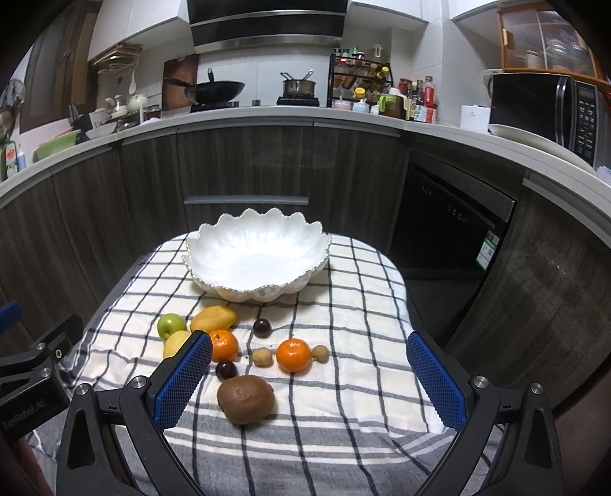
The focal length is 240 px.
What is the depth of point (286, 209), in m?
1.011
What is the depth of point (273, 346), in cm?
31.7
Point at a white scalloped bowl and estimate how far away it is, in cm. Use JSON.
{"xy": [262, 257], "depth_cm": 50.5}
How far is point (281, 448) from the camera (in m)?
0.200
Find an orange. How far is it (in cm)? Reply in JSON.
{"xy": [293, 355], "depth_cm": 28.0}
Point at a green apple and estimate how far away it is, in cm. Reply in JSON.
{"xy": [170, 322], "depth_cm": 28.8}
